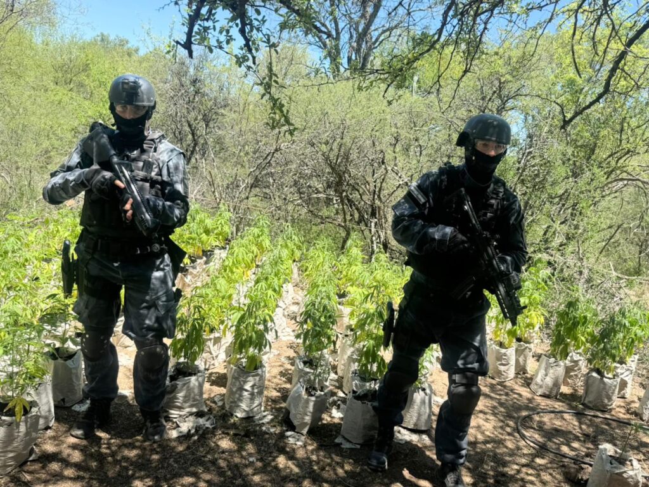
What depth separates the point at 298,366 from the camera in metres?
4.01

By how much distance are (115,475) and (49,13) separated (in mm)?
12952

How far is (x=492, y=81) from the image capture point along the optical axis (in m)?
8.46

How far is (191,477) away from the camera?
9.64ft

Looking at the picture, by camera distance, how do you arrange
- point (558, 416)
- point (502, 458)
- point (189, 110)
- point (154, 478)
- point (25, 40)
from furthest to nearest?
1. point (25, 40)
2. point (189, 110)
3. point (558, 416)
4. point (502, 458)
5. point (154, 478)

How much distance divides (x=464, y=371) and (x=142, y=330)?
192cm

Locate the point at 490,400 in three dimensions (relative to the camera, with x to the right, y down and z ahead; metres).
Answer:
(1.53, 1.44, 4.67)

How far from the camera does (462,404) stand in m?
2.93

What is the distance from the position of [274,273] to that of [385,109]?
4795mm

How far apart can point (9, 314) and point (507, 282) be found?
9.23ft

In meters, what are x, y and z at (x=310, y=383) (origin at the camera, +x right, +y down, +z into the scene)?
(-0.10, 1.01, 3.69)

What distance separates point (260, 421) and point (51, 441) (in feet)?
4.34

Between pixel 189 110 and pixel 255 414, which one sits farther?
pixel 189 110

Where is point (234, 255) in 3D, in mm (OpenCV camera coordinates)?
(-981, 135, 5570)

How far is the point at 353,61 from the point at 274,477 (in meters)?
2.86

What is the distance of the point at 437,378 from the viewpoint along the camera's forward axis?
505 centimetres

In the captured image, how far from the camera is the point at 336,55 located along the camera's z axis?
353 centimetres

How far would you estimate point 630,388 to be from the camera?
5109 mm

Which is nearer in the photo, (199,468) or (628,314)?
(199,468)

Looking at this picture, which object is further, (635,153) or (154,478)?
(635,153)

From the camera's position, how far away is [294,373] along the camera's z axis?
420 cm

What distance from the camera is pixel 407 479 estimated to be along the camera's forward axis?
3152 millimetres

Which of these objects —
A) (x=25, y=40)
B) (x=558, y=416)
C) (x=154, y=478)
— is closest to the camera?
(x=154, y=478)
